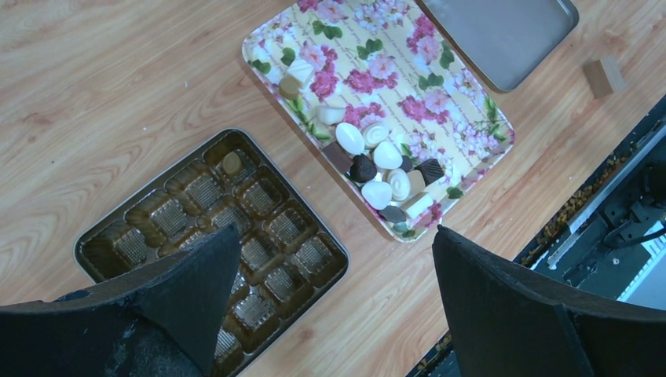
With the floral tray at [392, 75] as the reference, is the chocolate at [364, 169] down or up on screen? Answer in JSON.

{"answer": "down"}

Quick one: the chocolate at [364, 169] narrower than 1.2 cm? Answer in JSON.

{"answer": false}

